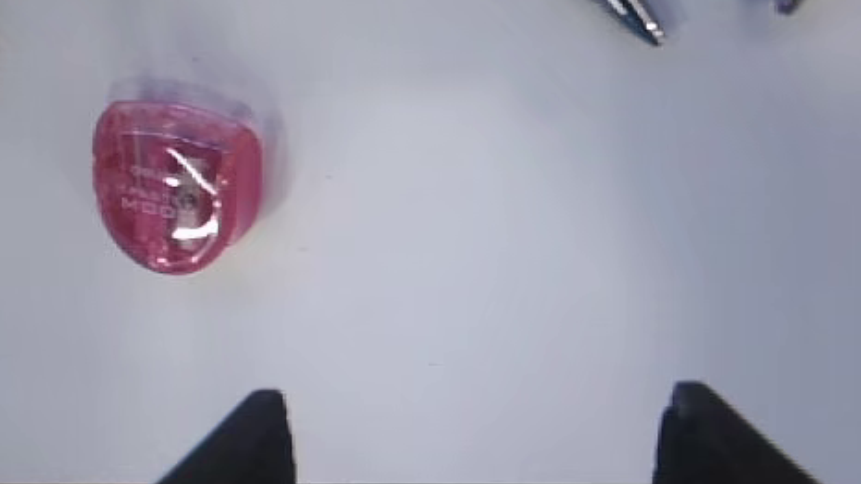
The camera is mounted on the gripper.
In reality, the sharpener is 3.9 cm wide.
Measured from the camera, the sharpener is 21.7 cm away.
